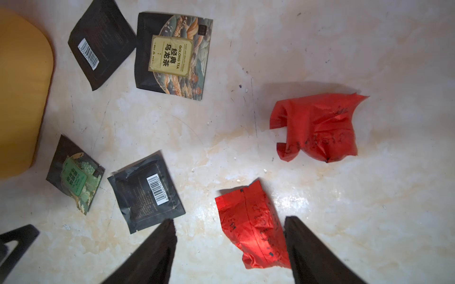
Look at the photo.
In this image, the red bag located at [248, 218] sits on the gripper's right.
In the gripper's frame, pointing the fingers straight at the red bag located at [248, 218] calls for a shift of 2 centimetres to the right and 5 centimetres down.
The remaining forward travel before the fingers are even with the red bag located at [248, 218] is 5 centimetres.
